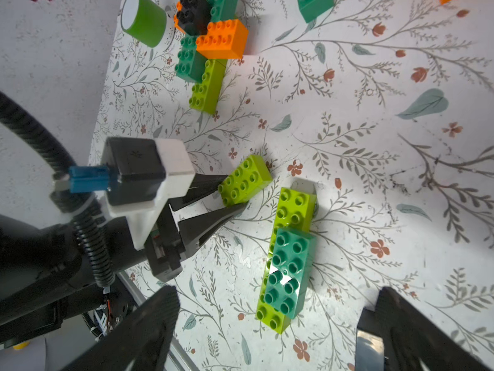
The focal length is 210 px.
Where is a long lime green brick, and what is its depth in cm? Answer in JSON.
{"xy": [250, 178], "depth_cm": 21.9}
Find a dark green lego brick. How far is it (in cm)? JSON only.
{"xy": [293, 257], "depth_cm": 17.5}
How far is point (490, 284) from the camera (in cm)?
14.1
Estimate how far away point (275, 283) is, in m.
0.177
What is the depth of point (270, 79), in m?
0.249
